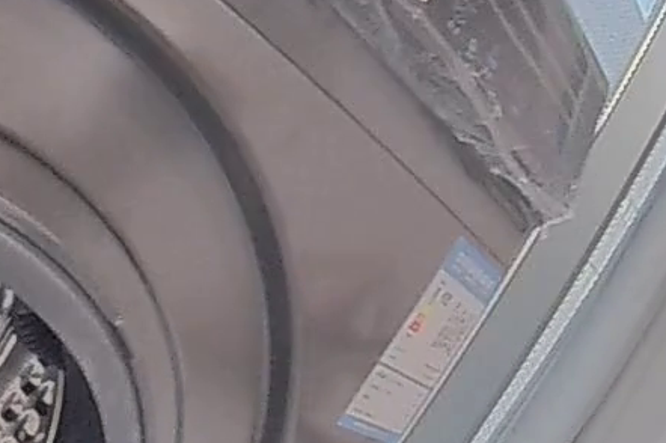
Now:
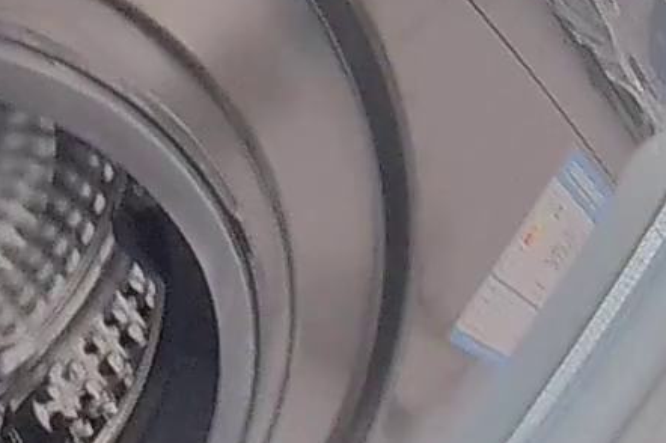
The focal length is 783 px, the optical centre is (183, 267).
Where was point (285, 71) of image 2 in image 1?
[161, 188]
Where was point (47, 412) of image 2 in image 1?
out of view
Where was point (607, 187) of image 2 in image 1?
[498, 270]
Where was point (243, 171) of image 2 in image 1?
[123, 281]
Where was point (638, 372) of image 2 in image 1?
[567, 417]
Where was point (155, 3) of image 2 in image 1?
[33, 128]
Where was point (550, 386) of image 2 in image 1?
[481, 431]
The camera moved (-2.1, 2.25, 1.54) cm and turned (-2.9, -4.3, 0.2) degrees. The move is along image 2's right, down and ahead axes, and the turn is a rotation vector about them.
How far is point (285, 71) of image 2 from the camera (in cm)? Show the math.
In image 1: (161, 188)
Lens distortion: small
With the camera's turn undone = (161, 188) rotated by (2.9, 4.3, -0.2) degrees = (220, 148)
Disparity in y = 148 - 71 = 77 px
Pixels from centre = 148 - 267 = -119 px
Depth = (focal length * move down - pixels from centre * move ahead) / disparity = (783 * 2.25 - (-119) * 1.54) / 77 = (1761.75 - (-183.26)) / 77 = 1945.01 / 77 = 25.3 cm
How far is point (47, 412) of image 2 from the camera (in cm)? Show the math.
In image 1: out of view, so can't triangulate
Depth by eye: about 60.2 cm
